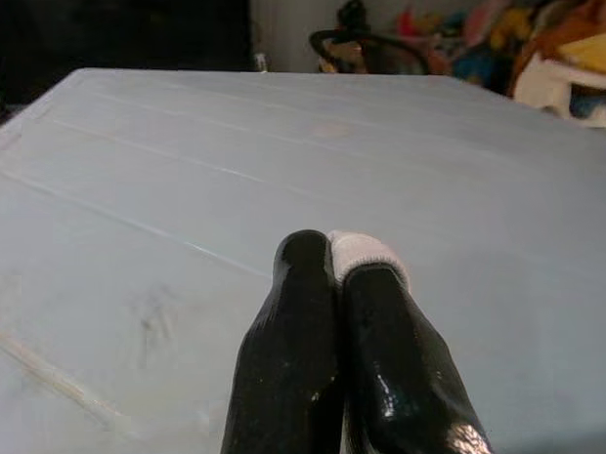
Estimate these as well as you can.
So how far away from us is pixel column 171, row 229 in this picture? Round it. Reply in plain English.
Looks like 0.27m.
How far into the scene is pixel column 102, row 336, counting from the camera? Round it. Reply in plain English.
0.19m.
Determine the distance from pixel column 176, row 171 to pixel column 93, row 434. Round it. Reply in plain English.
0.25m
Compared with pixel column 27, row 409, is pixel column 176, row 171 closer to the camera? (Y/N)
N.
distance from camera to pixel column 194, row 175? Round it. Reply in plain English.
It's 0.35m away.
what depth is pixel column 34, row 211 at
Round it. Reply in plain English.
I'd say 0.29m.
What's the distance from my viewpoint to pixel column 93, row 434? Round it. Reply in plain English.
Around 0.15m.
